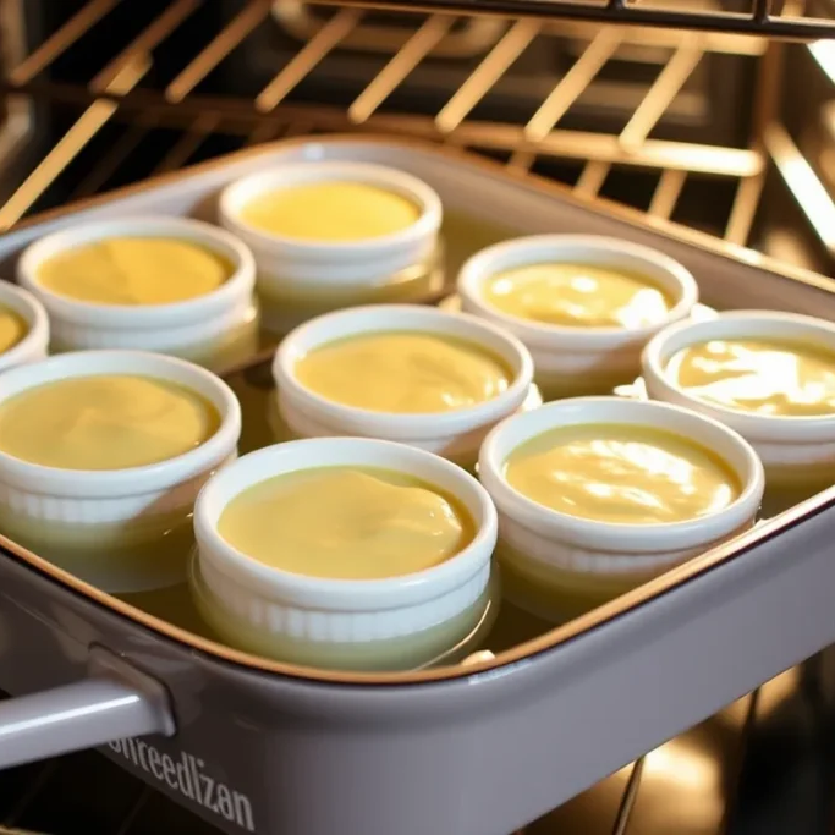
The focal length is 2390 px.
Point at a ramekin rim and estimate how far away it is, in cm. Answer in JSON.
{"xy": [345, 587], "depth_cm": 68.5}
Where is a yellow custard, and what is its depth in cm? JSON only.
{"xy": [346, 522], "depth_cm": 74.6}
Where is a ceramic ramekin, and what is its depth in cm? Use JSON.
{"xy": [342, 604], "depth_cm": 68.6}
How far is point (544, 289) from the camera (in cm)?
91.1
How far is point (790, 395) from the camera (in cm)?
83.0
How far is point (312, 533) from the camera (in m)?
0.741
